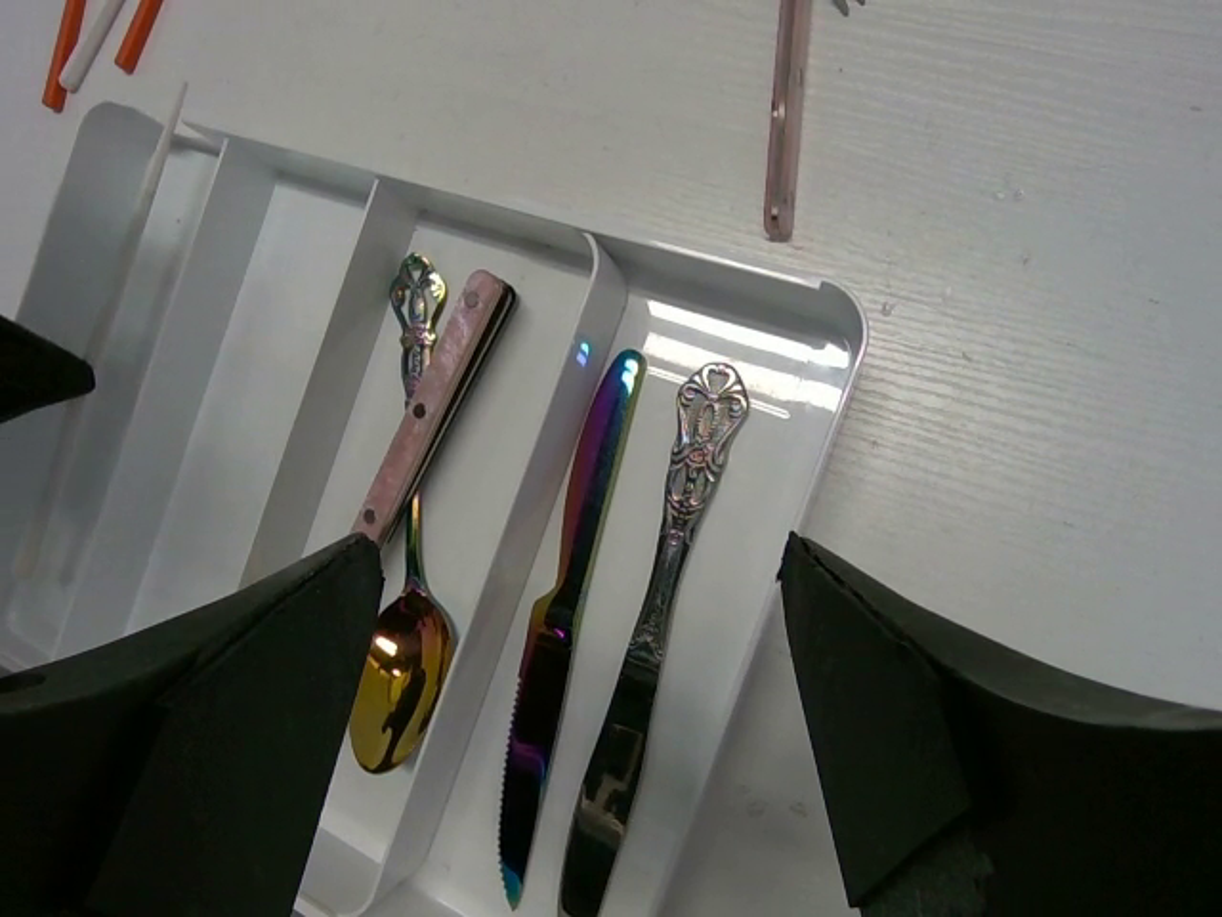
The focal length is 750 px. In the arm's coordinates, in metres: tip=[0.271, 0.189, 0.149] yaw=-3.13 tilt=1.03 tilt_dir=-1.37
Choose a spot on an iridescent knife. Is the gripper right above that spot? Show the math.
Iridescent knife: at (604, 434)
Where the gripper would land: (700, 553)
Offset right in the picture: about -0.035 m
Offset up in the picture: about 0.044 m
Picture right, in the arm's axes = (cos(yaw), sin(yaw)) = (cos(-3.13), sin(-3.13)) = (-1.000, -0.012)
Picture up, in the arm's axes = (-sin(yaw), cos(yaw)) = (0.012, -1.000)
Move = offset right * picture right + offset up * picture up = -0.035 * (-1.000, -0.012) + 0.044 * (0.012, -1.000) = (0.036, -0.044) m
Target = tip + move = (0.271, 0.189) + (0.036, -0.044) = (0.307, 0.145) m
Distance to move = sqrt(0.036^2 + (-0.044)^2) = 0.057 m
Lined up (within 0.02 m)? 0.057 >= 0.02, so no
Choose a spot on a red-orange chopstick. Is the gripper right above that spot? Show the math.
Red-orange chopstick: at (69, 39)
Where the gripper would land: (700, 553)
Offset right in the picture: about -0.328 m
Offset up in the picture: about 0.265 m
Picture right, in the arm's axes = (cos(yaw), sin(yaw)) = (cos(-3.13), sin(-3.13)) = (-1.000, -0.012)
Picture up, in the arm's axes = (-sin(yaw), cos(yaw)) = (0.012, -1.000)
Move = offset right * picture right + offset up * picture up = -0.328 * (-1.000, -0.012) + 0.265 * (0.012, -1.000) = (0.331, -0.261) m
Target = tip + move = (0.271, 0.189) + (0.331, -0.261) = (0.602, -0.072) m
Distance to move = sqrt(0.331^2 + (-0.261)^2) = 0.422 m
Lined up (within 0.02 m)? 0.422 >= 0.02, so no
